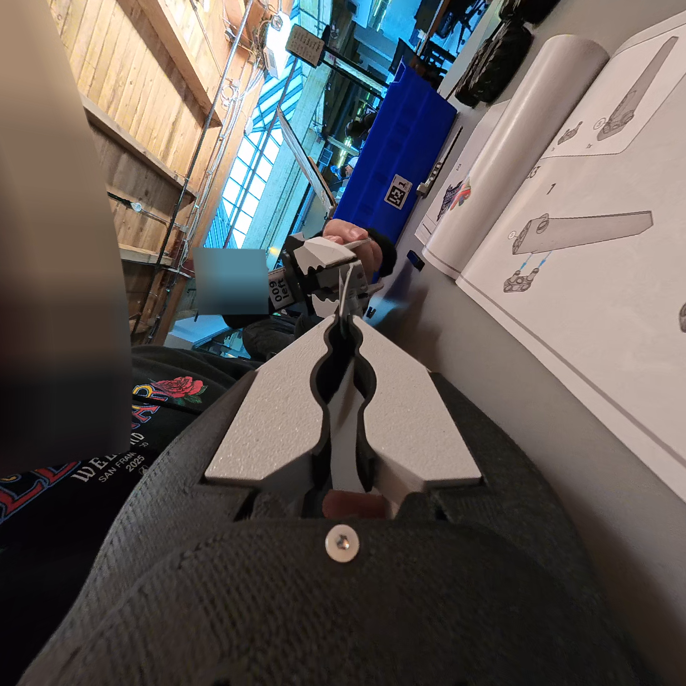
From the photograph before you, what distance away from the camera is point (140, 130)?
11.373 ft

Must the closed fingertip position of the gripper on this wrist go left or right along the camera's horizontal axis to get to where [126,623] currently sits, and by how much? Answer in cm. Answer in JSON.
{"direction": "left", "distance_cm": 3.1}

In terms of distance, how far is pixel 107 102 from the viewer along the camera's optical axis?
2.930m

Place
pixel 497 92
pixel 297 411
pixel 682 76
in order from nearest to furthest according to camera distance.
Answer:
1. pixel 297 411
2. pixel 682 76
3. pixel 497 92

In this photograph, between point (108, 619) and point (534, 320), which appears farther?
point (534, 320)

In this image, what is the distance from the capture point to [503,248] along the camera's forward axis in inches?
6.25

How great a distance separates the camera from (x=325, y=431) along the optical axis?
75 mm

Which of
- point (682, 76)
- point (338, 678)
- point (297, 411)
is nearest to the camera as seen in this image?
point (338, 678)

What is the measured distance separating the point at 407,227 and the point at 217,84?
575.2cm

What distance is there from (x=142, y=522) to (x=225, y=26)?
249.15 inches

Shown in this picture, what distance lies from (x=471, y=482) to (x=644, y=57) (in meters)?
0.189

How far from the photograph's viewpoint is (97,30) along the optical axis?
2.574 meters

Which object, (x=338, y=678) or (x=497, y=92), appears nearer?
(x=338, y=678)

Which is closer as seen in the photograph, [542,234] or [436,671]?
[436,671]

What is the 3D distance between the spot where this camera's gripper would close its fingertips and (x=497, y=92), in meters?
0.304

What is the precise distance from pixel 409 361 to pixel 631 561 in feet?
0.230

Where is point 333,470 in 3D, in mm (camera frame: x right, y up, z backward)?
(-9, -126, -285)

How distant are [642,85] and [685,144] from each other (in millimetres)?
49

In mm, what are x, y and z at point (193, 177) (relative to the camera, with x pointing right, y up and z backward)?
(-2389, 2645, -4588)

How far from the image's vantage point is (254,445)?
7.1 cm

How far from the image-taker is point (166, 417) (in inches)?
11.63

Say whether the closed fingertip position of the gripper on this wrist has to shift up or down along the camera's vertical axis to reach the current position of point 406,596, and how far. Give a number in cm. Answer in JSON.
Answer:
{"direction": "down", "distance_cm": 5.3}

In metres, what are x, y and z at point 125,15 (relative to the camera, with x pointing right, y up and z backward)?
(-2.080, 3.124, -2.748)

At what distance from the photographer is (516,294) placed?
13.7 cm

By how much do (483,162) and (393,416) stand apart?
18.3cm

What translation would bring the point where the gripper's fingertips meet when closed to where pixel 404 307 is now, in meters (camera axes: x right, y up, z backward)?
(0.061, 0.021, -0.134)

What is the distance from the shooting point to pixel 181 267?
4937 millimetres
